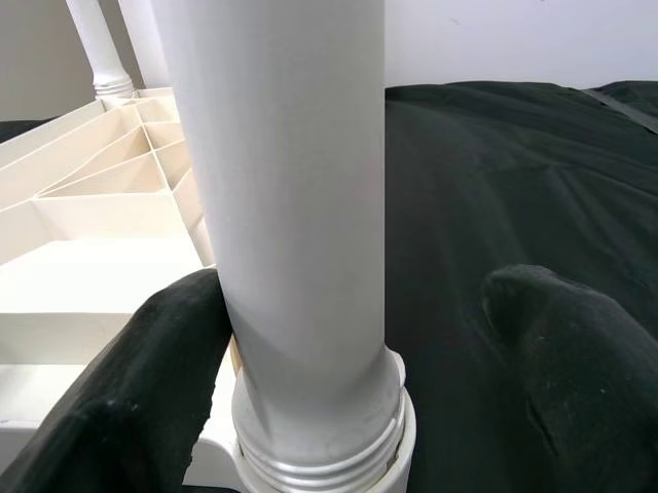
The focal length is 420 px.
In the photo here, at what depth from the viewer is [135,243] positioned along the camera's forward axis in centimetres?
28.5

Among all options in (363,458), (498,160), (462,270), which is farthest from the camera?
(498,160)

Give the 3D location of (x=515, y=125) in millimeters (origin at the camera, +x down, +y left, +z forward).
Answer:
(-121, -197, 438)

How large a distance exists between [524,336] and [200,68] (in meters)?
0.08

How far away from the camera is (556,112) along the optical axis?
456 millimetres

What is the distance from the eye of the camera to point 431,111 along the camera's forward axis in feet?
1.63

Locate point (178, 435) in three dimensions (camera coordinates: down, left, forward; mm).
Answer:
(31, 24, 65)

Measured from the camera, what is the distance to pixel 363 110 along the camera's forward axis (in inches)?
2.61

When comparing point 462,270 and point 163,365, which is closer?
point 163,365

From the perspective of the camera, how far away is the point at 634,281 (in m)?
0.23

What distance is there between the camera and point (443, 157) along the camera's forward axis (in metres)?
0.38

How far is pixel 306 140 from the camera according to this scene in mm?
62

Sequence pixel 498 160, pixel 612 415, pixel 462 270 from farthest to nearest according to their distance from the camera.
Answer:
1. pixel 498 160
2. pixel 462 270
3. pixel 612 415

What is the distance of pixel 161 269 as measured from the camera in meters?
0.25

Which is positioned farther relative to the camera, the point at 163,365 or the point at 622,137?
the point at 622,137

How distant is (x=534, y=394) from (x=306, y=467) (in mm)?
49

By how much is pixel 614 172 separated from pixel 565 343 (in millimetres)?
338

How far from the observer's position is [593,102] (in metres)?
0.48

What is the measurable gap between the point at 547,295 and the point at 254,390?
0.06 m

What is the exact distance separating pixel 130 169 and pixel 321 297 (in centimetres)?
29.7

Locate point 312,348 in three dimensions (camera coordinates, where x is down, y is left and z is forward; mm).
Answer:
(21, 3, 80)
